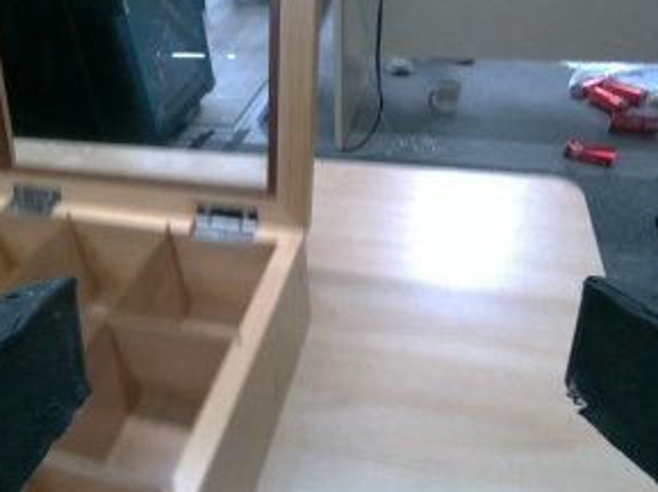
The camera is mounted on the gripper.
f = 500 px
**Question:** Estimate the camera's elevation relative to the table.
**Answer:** The camera is at 249 millimeters.

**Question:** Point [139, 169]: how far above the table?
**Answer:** It's 93 millimeters up.

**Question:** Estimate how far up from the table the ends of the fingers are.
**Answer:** I'd estimate 166 millimeters.

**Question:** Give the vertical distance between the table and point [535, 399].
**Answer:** It's 0 millimeters up.

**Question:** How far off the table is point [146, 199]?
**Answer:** Its height is 81 millimeters.

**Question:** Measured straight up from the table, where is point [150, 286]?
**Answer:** It's 54 millimeters up.

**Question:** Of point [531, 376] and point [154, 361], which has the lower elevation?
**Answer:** It's point [531, 376].

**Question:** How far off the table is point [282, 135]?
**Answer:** Its height is 119 millimeters.

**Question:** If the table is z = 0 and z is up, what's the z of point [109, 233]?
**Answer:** It's 65 millimeters up.

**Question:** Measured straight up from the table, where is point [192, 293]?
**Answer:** Its height is 21 millimeters.

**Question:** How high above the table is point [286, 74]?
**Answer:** Its height is 147 millimeters.

